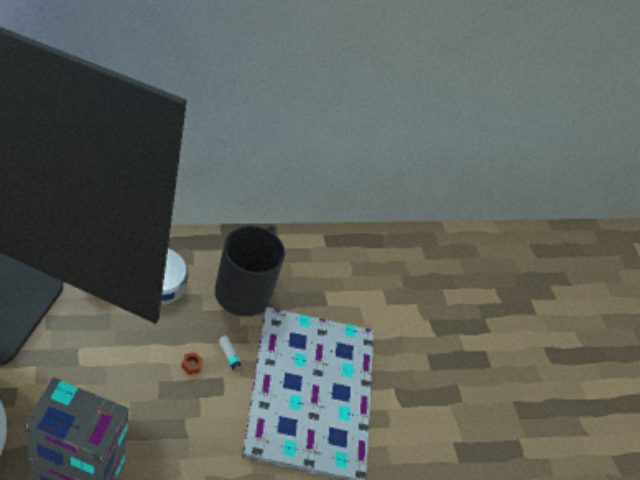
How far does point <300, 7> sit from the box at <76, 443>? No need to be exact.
73 cm.
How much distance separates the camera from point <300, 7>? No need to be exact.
121 cm.
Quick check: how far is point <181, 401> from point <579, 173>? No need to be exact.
100 cm.
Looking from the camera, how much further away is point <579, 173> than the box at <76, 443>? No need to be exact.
87 cm.
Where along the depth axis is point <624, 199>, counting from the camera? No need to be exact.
178 cm.
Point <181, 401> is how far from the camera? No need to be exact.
104 cm.
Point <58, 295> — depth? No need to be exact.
108 cm.
